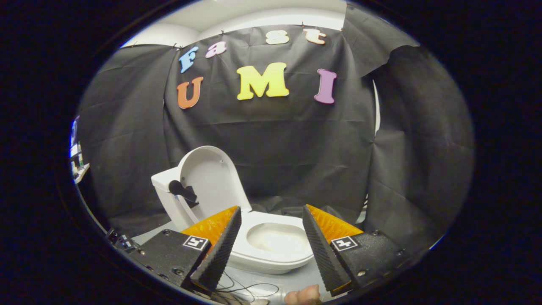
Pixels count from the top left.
What distance separates the point at (236, 55) from the camera?
A) 704 mm B) 438 mm C) 1825 mm D) 1134 mm
Answer: A
I want to know how far the point at (339, 86) is from the camera.
A) 677 mm B) 345 mm C) 176 mm
Answer: A
How far from the camera would you say the point at (247, 53) is?
A) 696 mm B) 435 mm C) 170 mm D) 272 mm
Answer: A
How far would I have to move to get from the point at (236, 55) to the point at (247, 53) in a straight line?
A) 378 mm B) 173 mm C) 36 mm D) 79 mm
Answer: D
